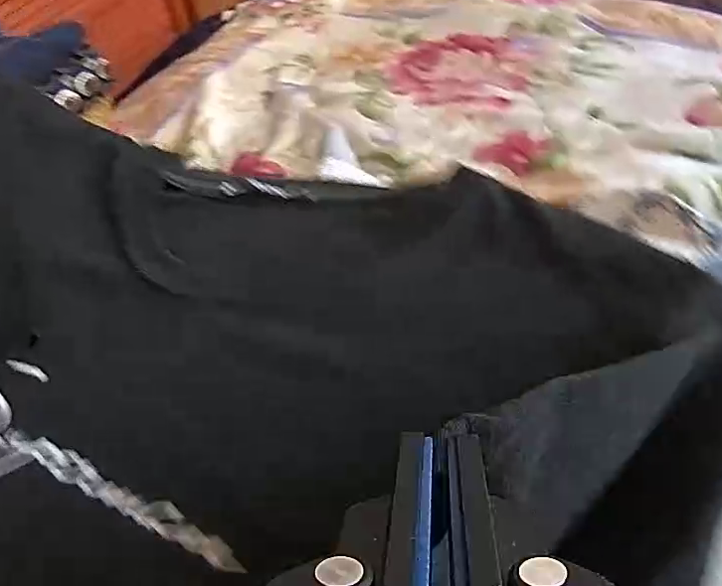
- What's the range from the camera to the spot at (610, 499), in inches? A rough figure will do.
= 6
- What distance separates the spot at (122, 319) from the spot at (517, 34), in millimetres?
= 928
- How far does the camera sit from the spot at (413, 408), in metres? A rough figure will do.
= 0.20
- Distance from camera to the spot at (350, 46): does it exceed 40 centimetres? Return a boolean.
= True
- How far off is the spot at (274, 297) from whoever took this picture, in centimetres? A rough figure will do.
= 25
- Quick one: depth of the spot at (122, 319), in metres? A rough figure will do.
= 0.26
